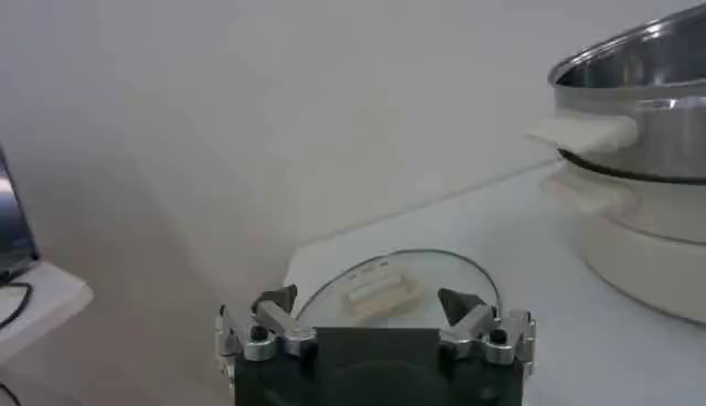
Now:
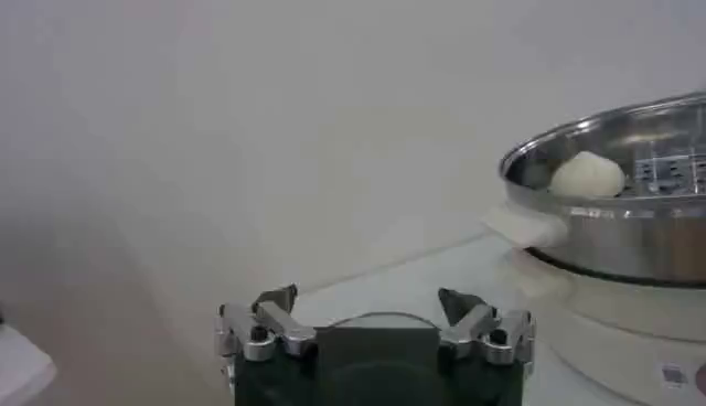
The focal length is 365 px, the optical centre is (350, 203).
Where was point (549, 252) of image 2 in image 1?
[610, 162]
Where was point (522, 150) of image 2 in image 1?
[575, 61]
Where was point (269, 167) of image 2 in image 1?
[293, 103]
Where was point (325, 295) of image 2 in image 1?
[353, 236]
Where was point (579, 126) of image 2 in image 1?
[649, 30]
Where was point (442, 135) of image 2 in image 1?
[478, 62]
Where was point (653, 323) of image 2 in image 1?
out of view
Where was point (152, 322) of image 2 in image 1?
[184, 265]
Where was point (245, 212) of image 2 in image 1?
[269, 152]
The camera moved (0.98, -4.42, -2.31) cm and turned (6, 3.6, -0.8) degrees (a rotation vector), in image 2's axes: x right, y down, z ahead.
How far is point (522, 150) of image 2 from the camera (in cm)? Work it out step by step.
Same point in image 1: (575, 61)
Lens distortion: small
With the camera's turn undone = (575, 61) rotated by (-6, -3.6, 0.8) degrees = (539, 110)
Parallax in y = 110 - 150 = -40 px
Pixels from centre = 110 - 203 = -93 px
Depth = (focal length * move down - pixels from centre * move ahead) / parallax = (365 * (-4.42) - (-93) * (-2.31)) / (-40) = (-1613.3 - 214.83) / (-40) = -1828.13 / (-40) = 45.7 cm
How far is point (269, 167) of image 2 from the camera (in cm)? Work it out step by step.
Same point in image 1: (293, 103)
Lens distortion: small
With the camera's turn undone = (293, 103) rotated by (-6, -3.6, 0.8) degrees = (272, 141)
Parallax in y = 141 - 167 = -26 px
Pixels from centre = 141 - 203 = -62 px
Depth = (focal length * move down - pixels from centre * move ahead) / parallax = (365 * (-4.42) - (-62) * (-2.31)) / (-26) = (-1613.3 - 143.22) / (-26) = -1756.52 / (-26) = 67.6 cm
